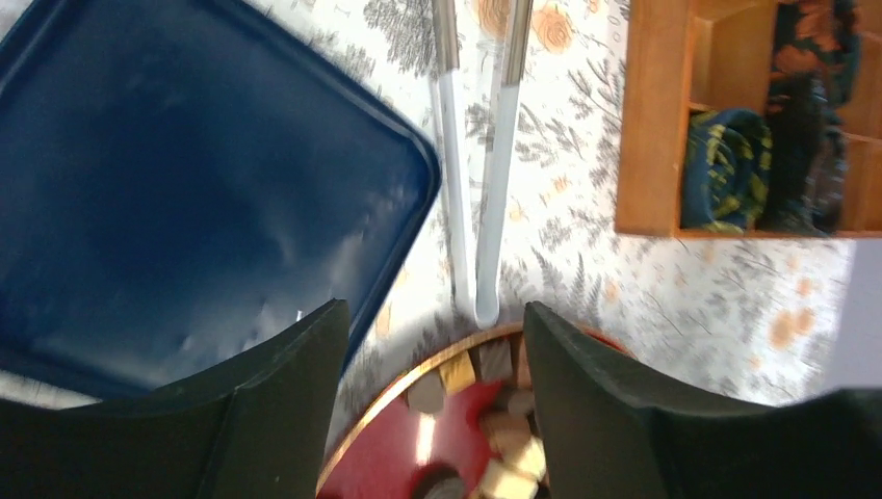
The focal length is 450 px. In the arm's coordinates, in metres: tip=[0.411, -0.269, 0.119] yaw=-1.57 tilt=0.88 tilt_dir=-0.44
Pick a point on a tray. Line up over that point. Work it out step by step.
Tray: pixel (218, 182)
Going straight down, the gripper lands at: (347, 269)
Gap right in the picture ~ -0.063 m
Gap up in the picture ~ 0.046 m
Picture right, in the arm's axes = (cos(yaw), sin(yaw)) = (cos(-1.57), sin(-1.57)) = (0.001, -1.000)
Picture up, in the arm's axes = (-sin(yaw), cos(yaw)) = (1.000, 0.001)
Move = gap right * picture right + gap up * picture up = -0.063 * (0.001, -1.000) + 0.046 * (1.000, 0.001) = (0.046, 0.063) m
New position = tip + move = (0.411, -0.269) + (0.046, 0.063) = (0.457, -0.206) m
Distance to move = sqrt(0.046**2 + 0.063**2) = 0.078 m
Lined up already (within 0.02 m)? 0.078 >= 0.02, so no
